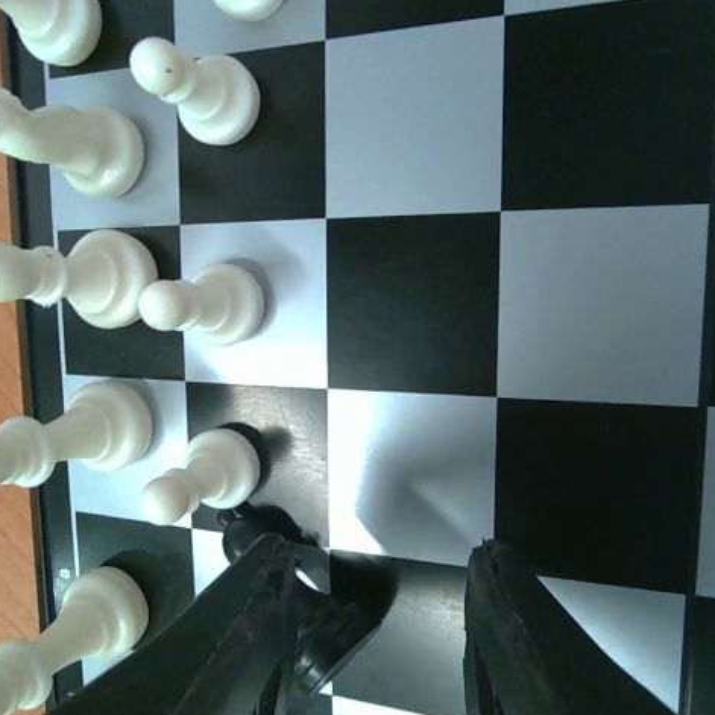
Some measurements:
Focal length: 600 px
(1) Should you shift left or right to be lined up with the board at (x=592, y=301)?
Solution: Right.
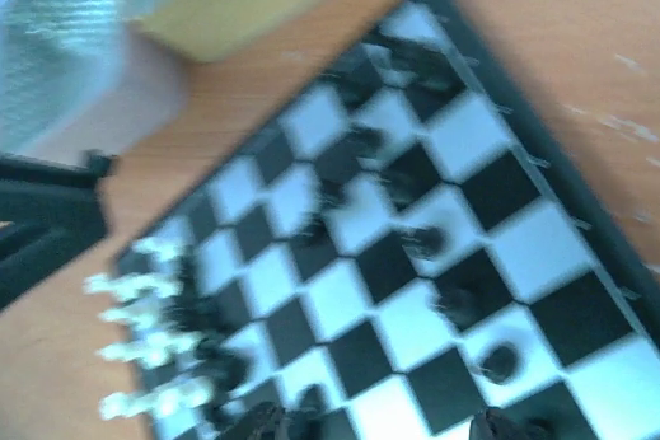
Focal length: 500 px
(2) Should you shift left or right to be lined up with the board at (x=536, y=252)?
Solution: Right.
